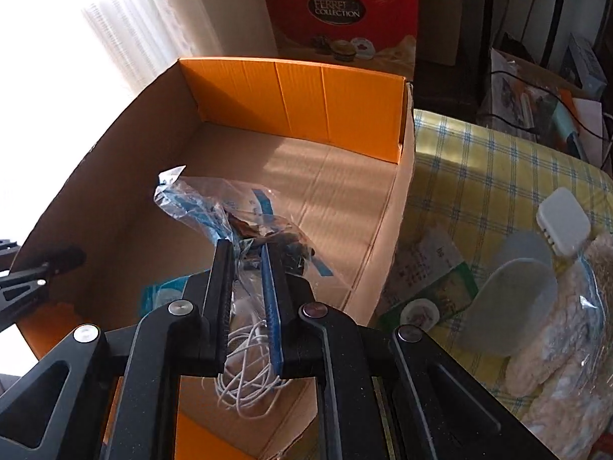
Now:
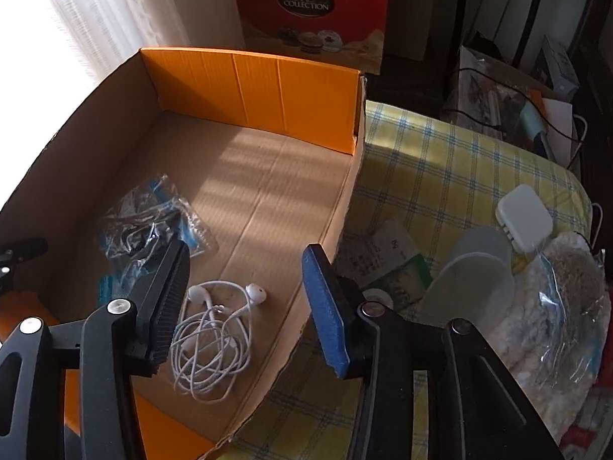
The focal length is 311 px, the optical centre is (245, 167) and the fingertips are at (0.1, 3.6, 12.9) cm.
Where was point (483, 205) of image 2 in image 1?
[523, 210]
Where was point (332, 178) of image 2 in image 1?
[378, 186]
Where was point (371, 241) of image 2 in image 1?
[416, 250]
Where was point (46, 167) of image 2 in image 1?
[83, 180]
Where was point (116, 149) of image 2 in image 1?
[156, 161]
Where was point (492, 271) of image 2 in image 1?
[536, 277]
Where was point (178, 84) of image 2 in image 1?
[219, 94]
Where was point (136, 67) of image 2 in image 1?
[175, 77]
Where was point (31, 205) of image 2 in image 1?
[68, 217]
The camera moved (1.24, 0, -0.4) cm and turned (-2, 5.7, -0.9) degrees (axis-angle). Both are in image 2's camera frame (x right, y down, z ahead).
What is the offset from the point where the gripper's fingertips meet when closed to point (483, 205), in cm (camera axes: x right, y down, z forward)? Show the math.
In image 1: (523, 210)
Lens distortion: too large to triangulate
Depth by eye ≈ 23.3 cm
Right of the camera ≈ 22.9 cm
Down from the camera ≈ 3.6 cm
From the fingertips = (right, down, depth) − fingertips = (22.9, 3.6, 23.3) − (0.1, 3.6, 12.9) = (22.8, 0.0, 10.4) cm
Between the fingers? no
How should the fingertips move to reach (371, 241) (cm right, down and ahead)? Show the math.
In image 1: (416, 250)
Lens distortion: too large to triangulate
Depth by eye ≈ 22.9 cm
Right of the camera ≈ 10.0 cm
Down from the camera ≈ 5.9 cm
From the fingertips = (right, down, depth) − fingertips = (10.0, 5.9, 22.9) − (0.1, 3.6, 12.9) = (9.9, 2.3, 10.0) cm
Between the fingers? no
